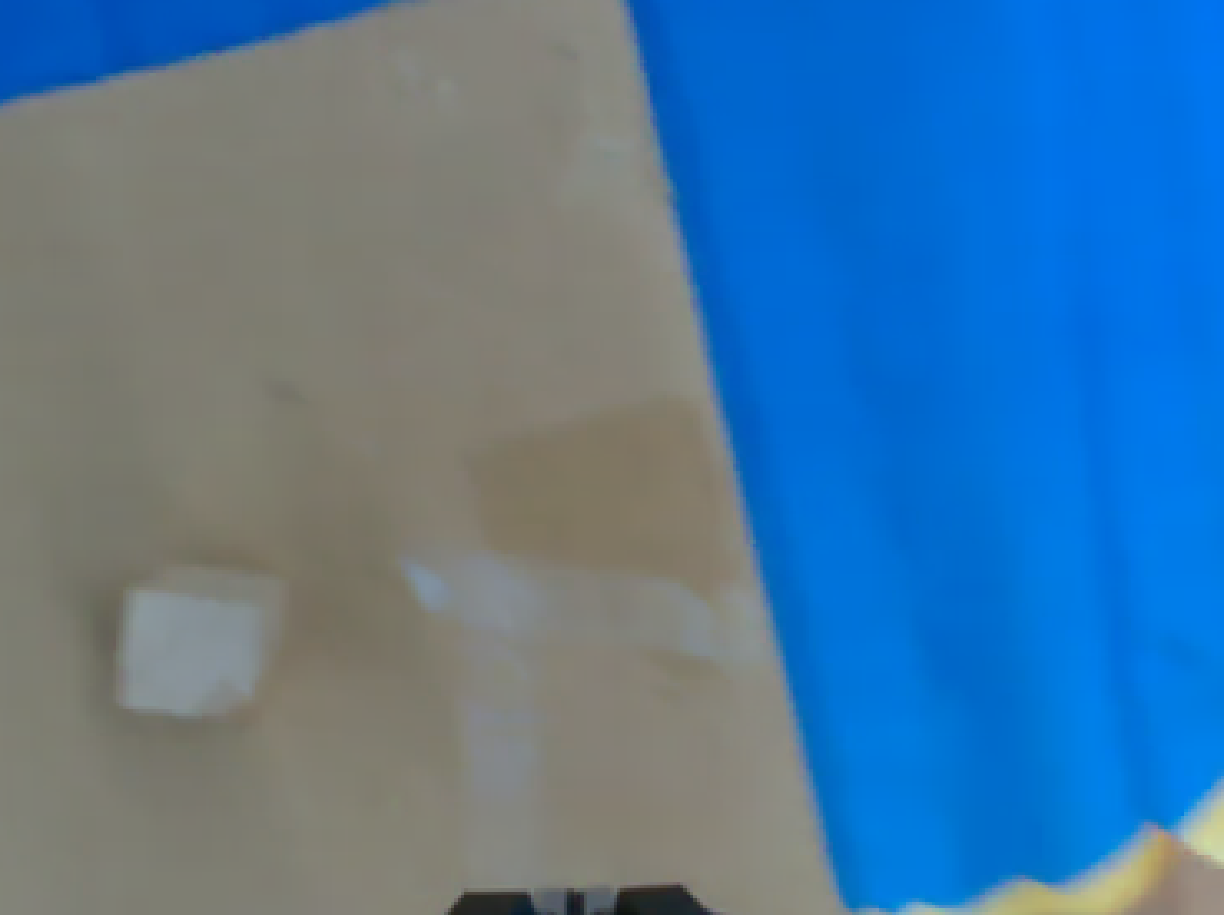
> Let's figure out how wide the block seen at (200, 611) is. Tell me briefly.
Around 0.039 meters across.
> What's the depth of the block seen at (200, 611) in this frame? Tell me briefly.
Looks like 0.387 meters.
